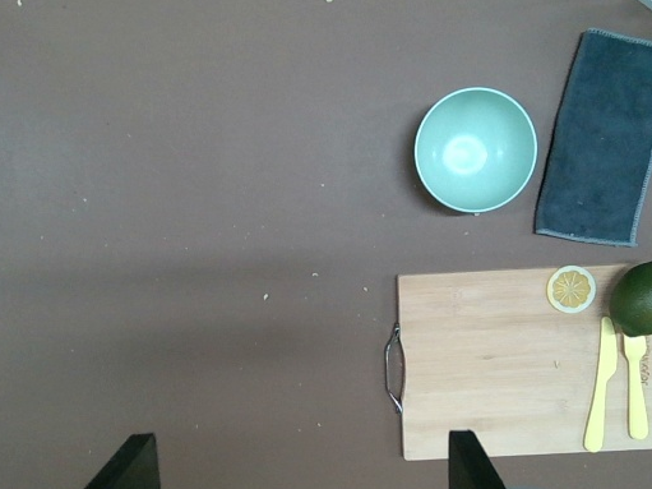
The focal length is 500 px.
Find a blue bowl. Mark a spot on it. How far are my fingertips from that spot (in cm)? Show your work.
Where the fingertips would meet: at (304, 439), depth: about 16.4 cm
Blue bowl: at (475, 146), depth: about 57.0 cm
Forward = object depth - fingertip depth = 57.0 - 16.4 = 40.6 cm
Right of the fingertips: about 17.0 cm
Down from the fingertips: about -19.1 cm
Straight-line distance = sqrt(forward^2 + right^2 + down^2) = sqrt(40.6^2 + 17.0^2 + (-19.1)^2) = 48.0 cm
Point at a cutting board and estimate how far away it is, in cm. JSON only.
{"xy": [500, 365], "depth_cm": 60.3}
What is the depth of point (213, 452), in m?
0.630
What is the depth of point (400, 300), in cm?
59.3
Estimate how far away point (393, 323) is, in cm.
60.9
